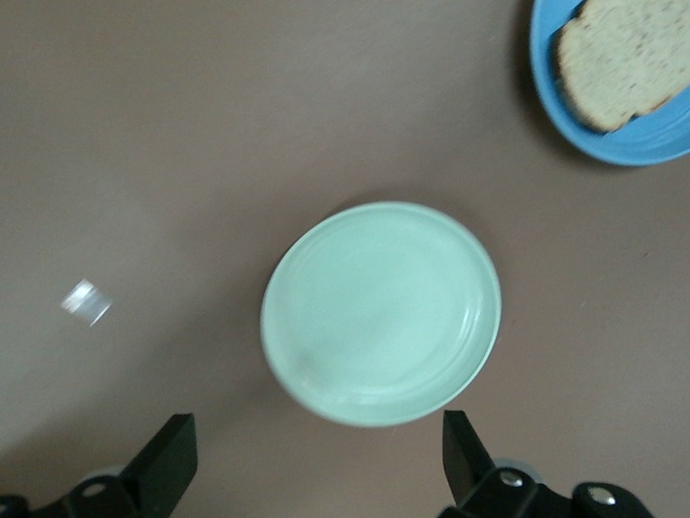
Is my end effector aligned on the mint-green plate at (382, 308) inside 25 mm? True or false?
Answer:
False
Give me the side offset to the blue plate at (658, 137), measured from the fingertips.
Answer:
261 mm to the right
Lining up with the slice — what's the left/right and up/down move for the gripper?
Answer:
214 mm to the right / 205 mm up
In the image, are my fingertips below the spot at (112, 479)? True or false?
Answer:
False
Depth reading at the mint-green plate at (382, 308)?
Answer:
About 362 mm
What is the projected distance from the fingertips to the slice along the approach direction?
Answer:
About 164 mm
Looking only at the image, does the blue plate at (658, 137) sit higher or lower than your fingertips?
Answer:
Higher
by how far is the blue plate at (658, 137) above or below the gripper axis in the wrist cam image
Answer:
148 mm up
